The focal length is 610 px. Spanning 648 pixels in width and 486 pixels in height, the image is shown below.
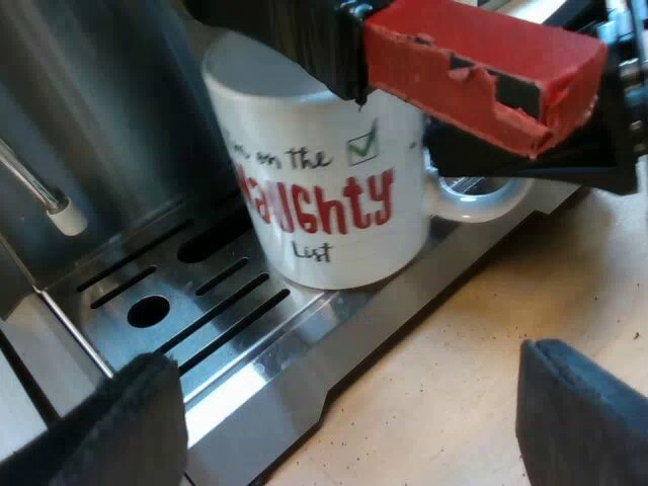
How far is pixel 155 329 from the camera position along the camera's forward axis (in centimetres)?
26.5

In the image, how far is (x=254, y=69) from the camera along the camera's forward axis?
0.690 ft

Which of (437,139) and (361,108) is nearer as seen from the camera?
(361,108)

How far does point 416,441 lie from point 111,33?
21.9cm

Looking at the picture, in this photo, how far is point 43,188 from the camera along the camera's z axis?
0.27 m

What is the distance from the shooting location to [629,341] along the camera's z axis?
0.29 metres

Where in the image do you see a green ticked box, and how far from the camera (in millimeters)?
[362, 146], 209 millimeters

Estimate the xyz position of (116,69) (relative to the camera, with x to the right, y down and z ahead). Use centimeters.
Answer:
(-9.5, -8.3, 27.3)

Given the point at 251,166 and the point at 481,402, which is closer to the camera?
the point at 251,166

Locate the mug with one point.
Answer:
(324, 203)

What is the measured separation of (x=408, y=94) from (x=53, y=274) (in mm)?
227

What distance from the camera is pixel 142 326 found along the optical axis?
27.1 cm

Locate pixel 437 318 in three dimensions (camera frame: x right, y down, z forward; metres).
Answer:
(0.055, 0.031, 0.318)

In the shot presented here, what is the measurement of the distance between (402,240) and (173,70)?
13.6 centimetres

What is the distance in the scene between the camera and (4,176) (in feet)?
0.87

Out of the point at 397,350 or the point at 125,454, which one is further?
the point at 397,350

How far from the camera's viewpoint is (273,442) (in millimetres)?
255

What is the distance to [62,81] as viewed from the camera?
0.26 metres
